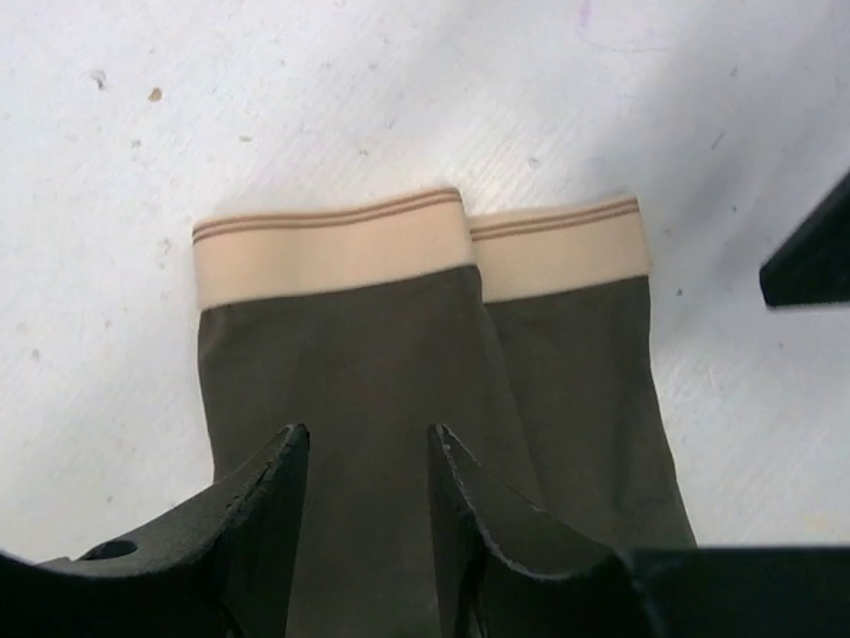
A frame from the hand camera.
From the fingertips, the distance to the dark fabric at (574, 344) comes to one hundred twenty-five millimetres.
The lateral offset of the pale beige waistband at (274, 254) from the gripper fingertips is forty-five millimetres left.
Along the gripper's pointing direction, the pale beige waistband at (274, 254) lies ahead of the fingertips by one hundred eight millimetres.
